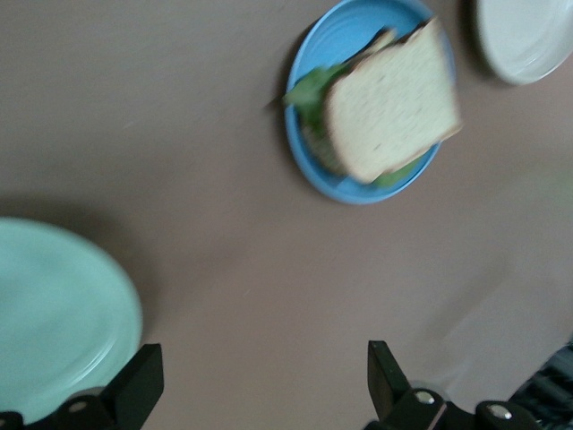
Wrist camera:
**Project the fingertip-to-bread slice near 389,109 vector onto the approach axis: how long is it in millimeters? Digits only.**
160

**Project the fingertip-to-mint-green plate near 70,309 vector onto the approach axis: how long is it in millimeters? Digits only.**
132

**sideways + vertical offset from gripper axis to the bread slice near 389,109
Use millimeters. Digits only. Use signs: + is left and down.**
-100, -147

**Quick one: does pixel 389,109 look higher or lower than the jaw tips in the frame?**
higher

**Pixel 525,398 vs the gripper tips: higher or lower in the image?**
lower

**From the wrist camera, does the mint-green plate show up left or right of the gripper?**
left

